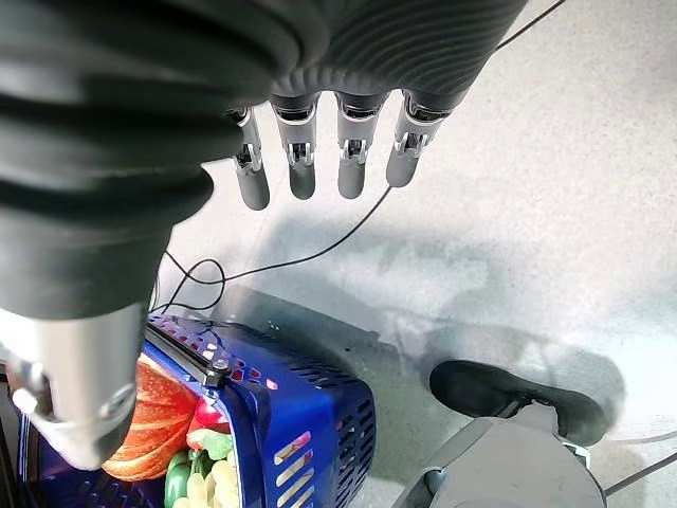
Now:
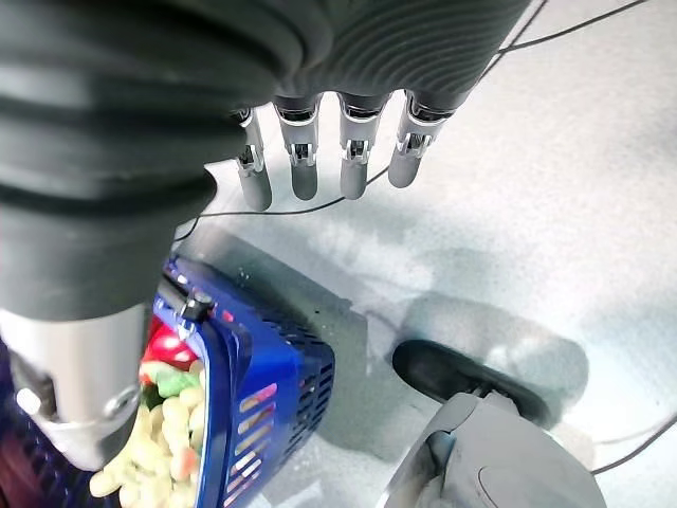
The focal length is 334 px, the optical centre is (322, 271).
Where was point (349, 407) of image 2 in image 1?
[398, 440]
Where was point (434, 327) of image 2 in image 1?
[463, 344]
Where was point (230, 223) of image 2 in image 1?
[253, 281]
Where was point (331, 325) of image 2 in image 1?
[363, 360]
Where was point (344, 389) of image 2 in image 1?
[390, 424]
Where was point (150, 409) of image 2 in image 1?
[205, 475]
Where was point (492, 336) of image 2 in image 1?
[523, 341]
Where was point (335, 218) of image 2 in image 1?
[347, 255]
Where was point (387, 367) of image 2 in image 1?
[427, 394]
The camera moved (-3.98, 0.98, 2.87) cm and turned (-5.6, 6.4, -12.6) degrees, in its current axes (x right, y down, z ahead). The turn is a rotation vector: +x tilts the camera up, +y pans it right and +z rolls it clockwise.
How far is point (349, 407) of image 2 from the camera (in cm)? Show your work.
Same point in image 1: (398, 440)
Lens distortion: small
Corrected for the turn = (398, 440) rotated by (5.6, -6.4, 12.6) degrees = (325, 407)
Shift in x = 325 − 349 = -24 px
Pixels from centre = 325 − 322 = 3 px
Depth = (focal length × move right − pixels from centre × move ahead) ÷ shift = (334 × (-3.98) − 3 × 2.87) ÷ (-24) = (-1329.32 − 8.61) ÷ (-24) = -1337.93 ÷ (-24) = 55.7 cm
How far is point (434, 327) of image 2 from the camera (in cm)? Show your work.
Same point in image 1: (463, 344)
Lens distortion: small
Corrected for the turn = (463, 344) rotated by (5.6, -6.4, 12.6) degrees = (404, 332)
Shift in x = 404 − 434 = -30 px
Pixels from centre = 404 − 322 = 82 px
Depth = (focal length × move right − pixels from centre × move ahead) ÷ shift = (334 × (-3.98) − 82 × 2.87) ÷ (-30) = (-1329.32 − 235.34) ÷ (-30) = -1564.66 ÷ (-30) = 52.2 cm
